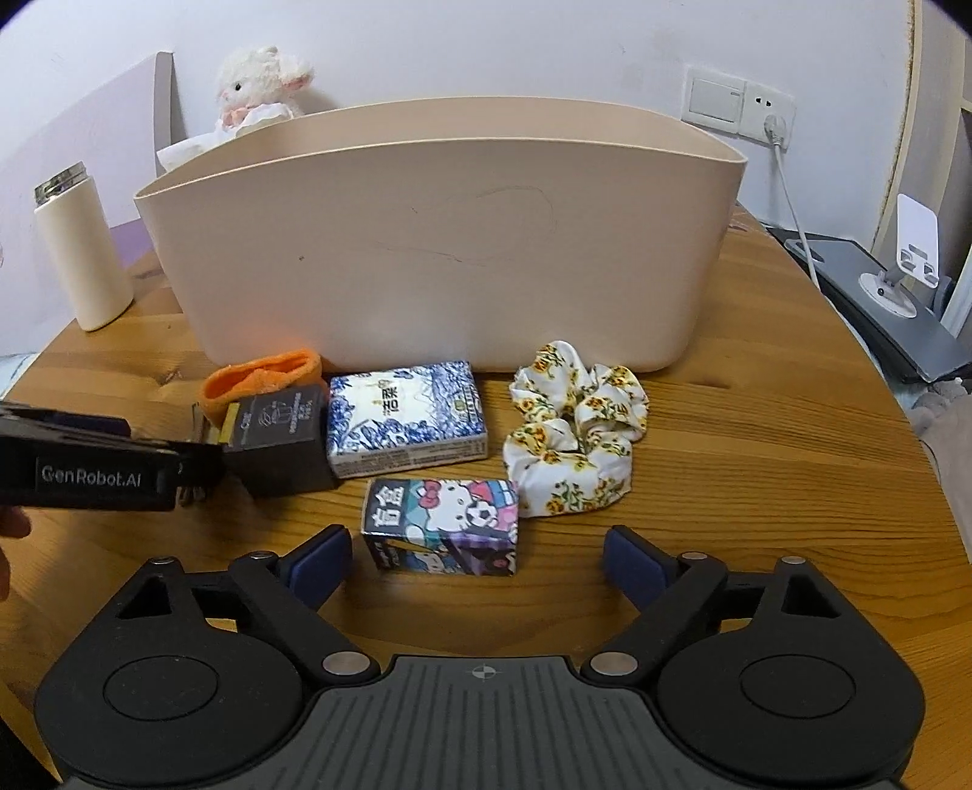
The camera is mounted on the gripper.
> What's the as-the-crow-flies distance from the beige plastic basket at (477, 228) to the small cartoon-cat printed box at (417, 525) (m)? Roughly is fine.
0.11 m
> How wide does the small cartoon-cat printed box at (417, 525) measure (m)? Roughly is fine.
0.03 m
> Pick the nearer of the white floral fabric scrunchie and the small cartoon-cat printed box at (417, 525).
the small cartoon-cat printed box
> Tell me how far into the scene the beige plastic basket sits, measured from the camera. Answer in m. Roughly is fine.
0.16 m
